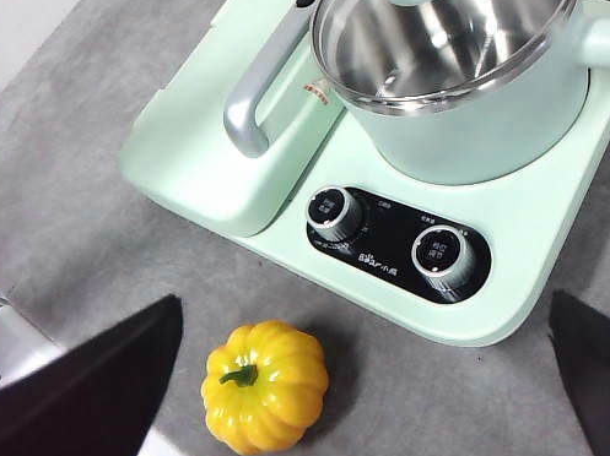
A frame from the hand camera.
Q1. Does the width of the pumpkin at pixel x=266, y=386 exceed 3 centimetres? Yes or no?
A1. Yes

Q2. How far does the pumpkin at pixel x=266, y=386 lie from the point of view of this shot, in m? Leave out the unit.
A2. 0.340

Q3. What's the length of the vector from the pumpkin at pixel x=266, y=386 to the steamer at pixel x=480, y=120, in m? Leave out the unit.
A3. 0.205

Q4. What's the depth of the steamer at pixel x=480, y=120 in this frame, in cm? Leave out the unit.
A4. 29.8

